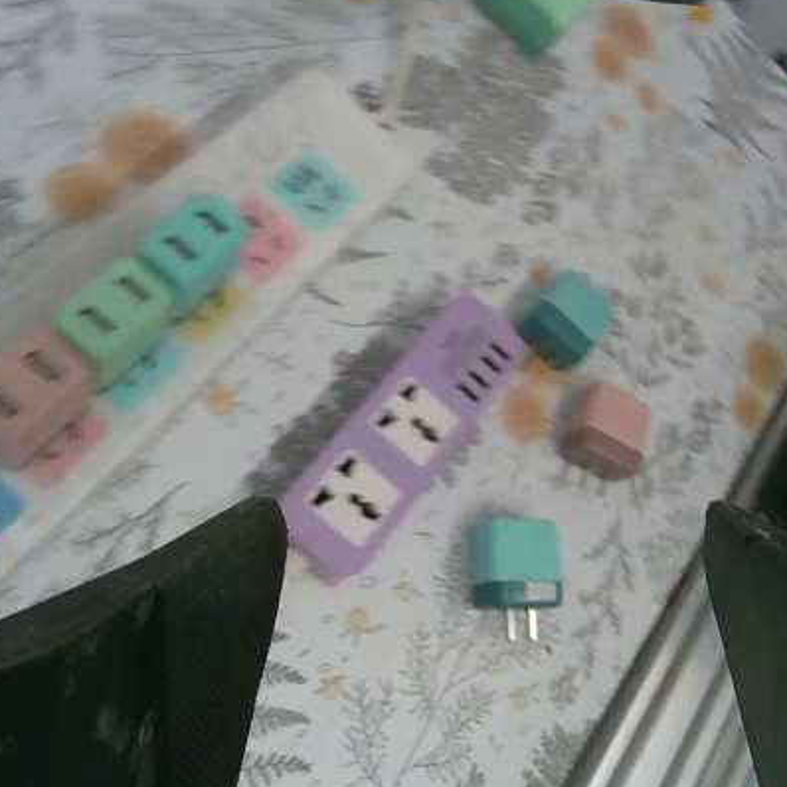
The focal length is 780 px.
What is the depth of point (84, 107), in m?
0.373
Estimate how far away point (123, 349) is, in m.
0.284
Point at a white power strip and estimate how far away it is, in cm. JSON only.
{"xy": [309, 127], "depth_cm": 39.1}
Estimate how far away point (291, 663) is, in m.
0.351
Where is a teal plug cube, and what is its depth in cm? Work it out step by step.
Pixel: (568, 321)
Edges: (539, 353), (596, 288)
Span in the image = √((596 − 539)² + (353 − 288)²) = 86 px
Real span ≈ 5.1 cm
Depth = focal length × real span / span in the image = 780 × 5.1 / 86 = 46.3 cm
